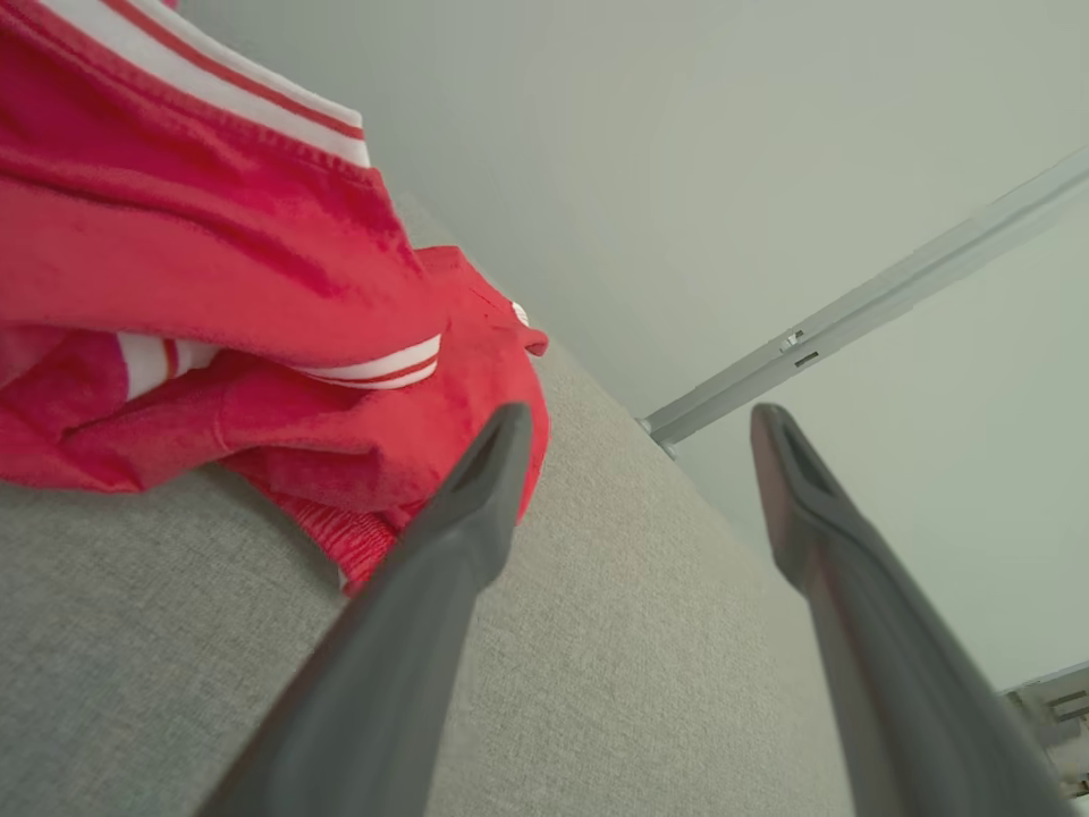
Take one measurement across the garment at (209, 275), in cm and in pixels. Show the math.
Physical span ≈ 11.6 cm
Opposite edges: (152, 485), (265, 70)
Span in pixels = √((265 − 152)² + (485 − 70)²) = 430 px
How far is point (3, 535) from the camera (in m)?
0.136
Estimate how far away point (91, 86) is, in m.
0.117
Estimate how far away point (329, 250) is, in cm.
17.4
